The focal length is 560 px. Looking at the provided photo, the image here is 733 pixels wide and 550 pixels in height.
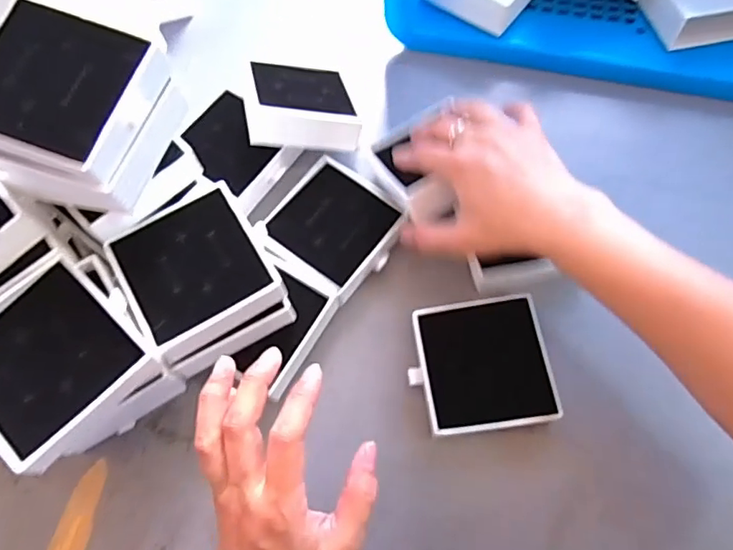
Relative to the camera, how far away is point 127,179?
328mm

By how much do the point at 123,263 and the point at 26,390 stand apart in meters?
0.09

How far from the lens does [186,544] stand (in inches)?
15.76

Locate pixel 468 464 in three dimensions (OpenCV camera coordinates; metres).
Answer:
(0.073, 0.136, 0.411)

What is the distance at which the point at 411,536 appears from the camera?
39.9 centimetres

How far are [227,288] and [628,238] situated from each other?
247mm

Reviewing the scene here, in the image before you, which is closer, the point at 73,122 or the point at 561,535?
the point at 73,122

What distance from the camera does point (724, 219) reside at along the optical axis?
589 mm

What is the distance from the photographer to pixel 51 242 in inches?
14.92

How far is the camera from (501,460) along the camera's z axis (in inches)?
16.07

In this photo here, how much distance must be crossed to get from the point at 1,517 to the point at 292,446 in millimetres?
265

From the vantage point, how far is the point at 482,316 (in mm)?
409

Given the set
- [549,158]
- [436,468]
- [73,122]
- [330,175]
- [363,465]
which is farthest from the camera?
[330,175]

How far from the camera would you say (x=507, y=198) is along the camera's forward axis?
0.36 metres

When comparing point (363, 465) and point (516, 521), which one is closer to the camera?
point (363, 465)

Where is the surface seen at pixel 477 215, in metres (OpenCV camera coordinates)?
(0.075, -0.041, 0.373)

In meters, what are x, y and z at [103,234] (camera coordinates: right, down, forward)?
(-0.182, -0.029, 0.384)

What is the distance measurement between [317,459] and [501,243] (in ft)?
0.68

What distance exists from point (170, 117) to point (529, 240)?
0.799 ft

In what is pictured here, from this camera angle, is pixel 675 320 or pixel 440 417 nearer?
pixel 675 320

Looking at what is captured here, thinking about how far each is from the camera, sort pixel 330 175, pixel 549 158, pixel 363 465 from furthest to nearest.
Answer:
pixel 330 175 → pixel 549 158 → pixel 363 465

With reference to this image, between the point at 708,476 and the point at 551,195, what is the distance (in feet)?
0.72

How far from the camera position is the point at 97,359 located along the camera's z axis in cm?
32.5
